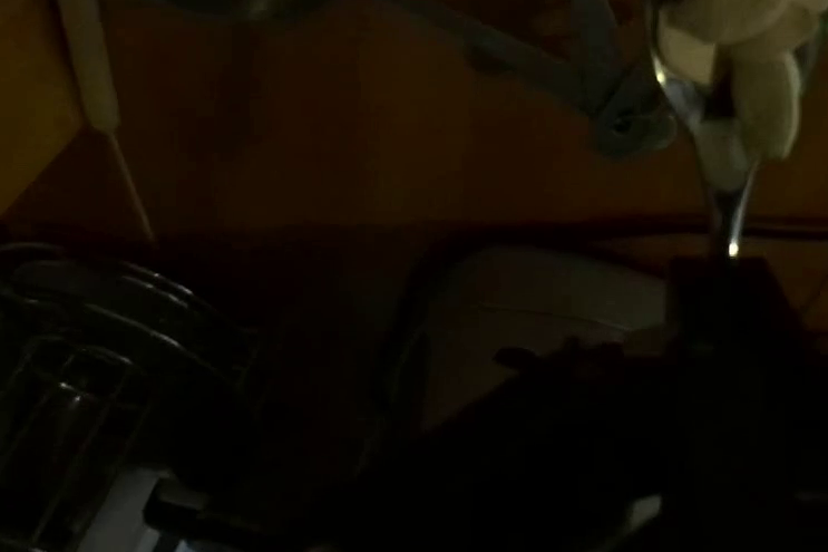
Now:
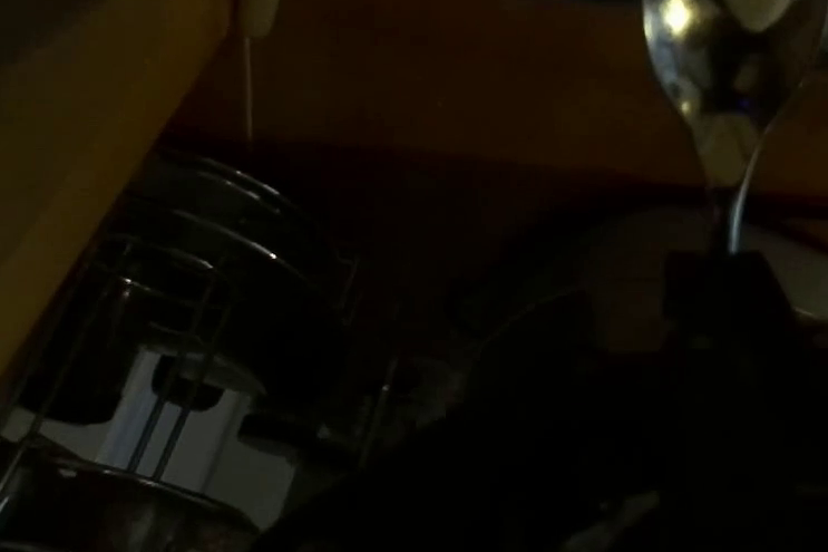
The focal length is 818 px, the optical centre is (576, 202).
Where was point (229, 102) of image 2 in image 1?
[122, 203]
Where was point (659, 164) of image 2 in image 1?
[476, 205]
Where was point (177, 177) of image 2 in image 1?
[91, 279]
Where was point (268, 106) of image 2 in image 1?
[152, 202]
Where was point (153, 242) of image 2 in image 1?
[75, 342]
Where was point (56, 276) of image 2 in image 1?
out of view
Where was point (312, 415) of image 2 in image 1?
[263, 520]
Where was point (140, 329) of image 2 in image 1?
[96, 441]
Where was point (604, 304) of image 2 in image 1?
[437, 343]
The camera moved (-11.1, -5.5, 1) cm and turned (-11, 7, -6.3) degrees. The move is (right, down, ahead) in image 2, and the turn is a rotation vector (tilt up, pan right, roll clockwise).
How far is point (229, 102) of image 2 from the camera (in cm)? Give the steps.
In image 1: (122, 203)
Lens distortion: small
With the camera's turn undone = (122, 203) rotated by (11, -7, 6.3) degrees = (-21, -24)
Disparity in x = -21 − 229 = -250 px
Pixels from centre = -21 − 576 = -597 px
Depth = (focal length × move right − pixels from centre × move ahead) ÷ disparity = (818 × (-11.1) − (-597) × 1) ÷ (-250) = (-9079.8 − (-597)) ÷ (-250) = -8482.8 ÷ (-250) = 33.9 cm
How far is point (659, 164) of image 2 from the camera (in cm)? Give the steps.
In image 1: (476, 205)
Lens distortion: small
With the camera's turn undone = (476, 205) rotated by (11, -7, 6.3) degrees = (379, 27)
Disparity in x = 379 − 659 = -280 px
Pixels from centre = 379 − 576 = -197 px
Depth = (focal length × move right − pixels from centre × move ahead) ÷ disparity = (818 × (-11.1) − (-197) × 1) ÷ (-280) = (-9079.8 − (-197)) ÷ (-280) = -8882.8 ÷ (-280) = 31.7 cm
